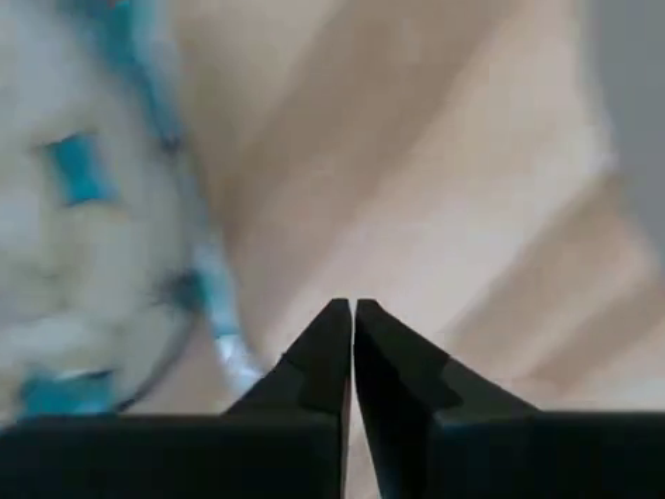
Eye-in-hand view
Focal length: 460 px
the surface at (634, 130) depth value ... 140 millimeters.
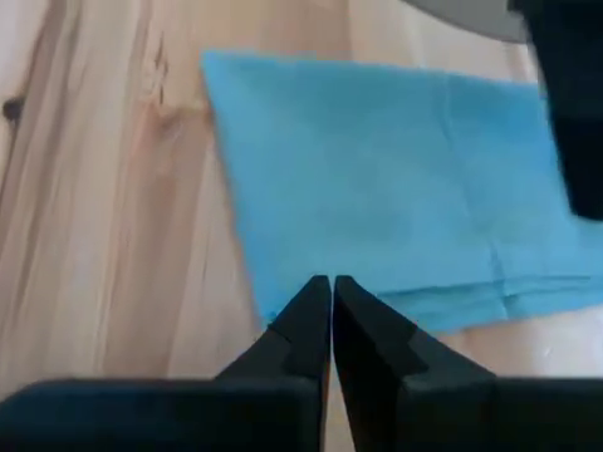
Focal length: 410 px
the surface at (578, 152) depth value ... 146 millimeters.
